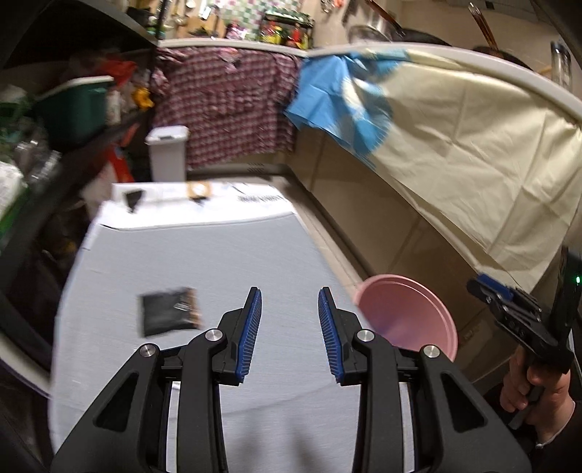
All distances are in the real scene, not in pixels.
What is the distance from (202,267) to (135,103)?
101.9 cm

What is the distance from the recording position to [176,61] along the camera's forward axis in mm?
727

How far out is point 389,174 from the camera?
0.545 m

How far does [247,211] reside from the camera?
0.478m

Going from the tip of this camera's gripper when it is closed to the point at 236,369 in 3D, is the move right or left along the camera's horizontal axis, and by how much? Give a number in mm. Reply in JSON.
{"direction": "left", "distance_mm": 18}

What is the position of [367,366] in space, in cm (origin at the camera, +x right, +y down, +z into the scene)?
(2.6, 4.4, 6.4)

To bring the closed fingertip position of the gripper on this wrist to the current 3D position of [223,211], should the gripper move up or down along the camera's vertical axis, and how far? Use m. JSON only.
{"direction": "up", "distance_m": 0.090}

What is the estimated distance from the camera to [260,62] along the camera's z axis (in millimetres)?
902

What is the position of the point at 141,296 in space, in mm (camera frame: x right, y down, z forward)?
(-217, 86, 263)

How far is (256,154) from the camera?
1278mm

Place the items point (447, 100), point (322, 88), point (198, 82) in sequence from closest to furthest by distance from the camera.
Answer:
point (447, 100)
point (322, 88)
point (198, 82)

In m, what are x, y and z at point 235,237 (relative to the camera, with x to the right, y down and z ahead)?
(-0.104, 0.000, 0.408)

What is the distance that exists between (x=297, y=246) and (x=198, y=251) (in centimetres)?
17.8

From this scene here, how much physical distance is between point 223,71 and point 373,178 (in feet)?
2.981

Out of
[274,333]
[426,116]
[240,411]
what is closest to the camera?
[240,411]

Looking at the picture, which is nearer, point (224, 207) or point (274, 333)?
point (274, 333)

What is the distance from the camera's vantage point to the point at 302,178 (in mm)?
1175

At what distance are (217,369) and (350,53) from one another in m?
0.967

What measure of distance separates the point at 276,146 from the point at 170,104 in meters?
0.650

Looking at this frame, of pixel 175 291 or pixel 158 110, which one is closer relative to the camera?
pixel 175 291

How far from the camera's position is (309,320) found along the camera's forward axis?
29.5 cm

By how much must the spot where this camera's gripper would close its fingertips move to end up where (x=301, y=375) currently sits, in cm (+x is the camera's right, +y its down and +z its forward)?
(1.1, 13.0, 10.1)

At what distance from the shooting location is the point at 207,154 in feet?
3.679

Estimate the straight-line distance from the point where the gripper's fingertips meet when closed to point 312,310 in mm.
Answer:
194

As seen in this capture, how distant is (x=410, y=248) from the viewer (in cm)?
57.3

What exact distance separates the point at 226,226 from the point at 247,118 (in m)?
0.911

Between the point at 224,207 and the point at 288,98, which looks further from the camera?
the point at 288,98
